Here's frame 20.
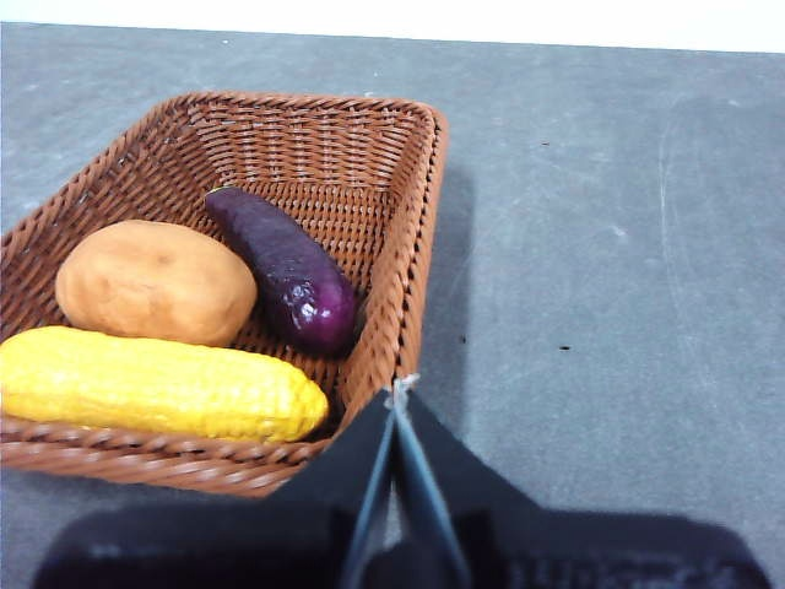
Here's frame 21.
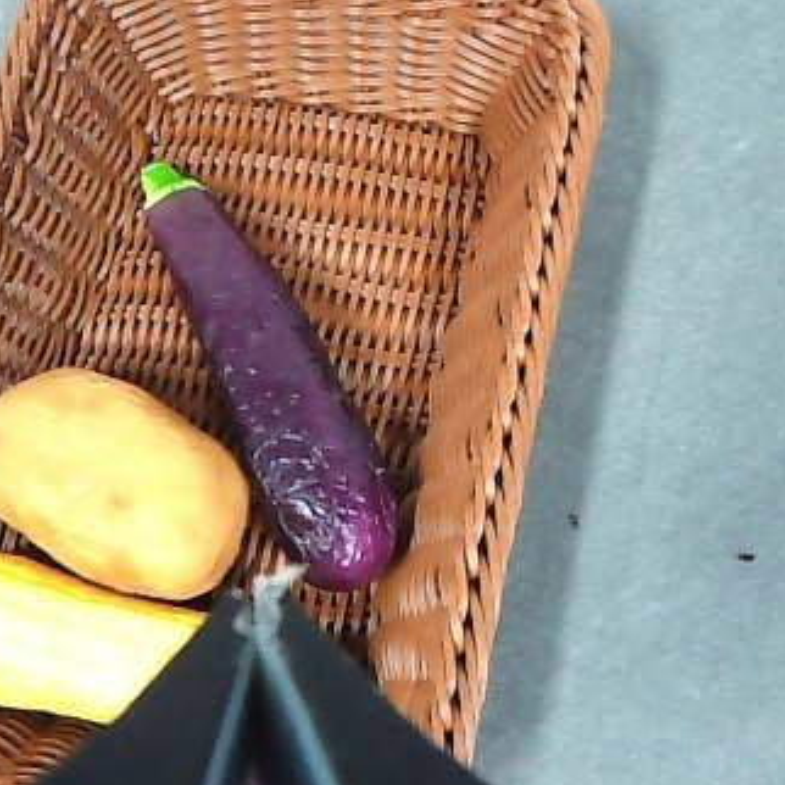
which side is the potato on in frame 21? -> Left
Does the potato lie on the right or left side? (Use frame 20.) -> Left
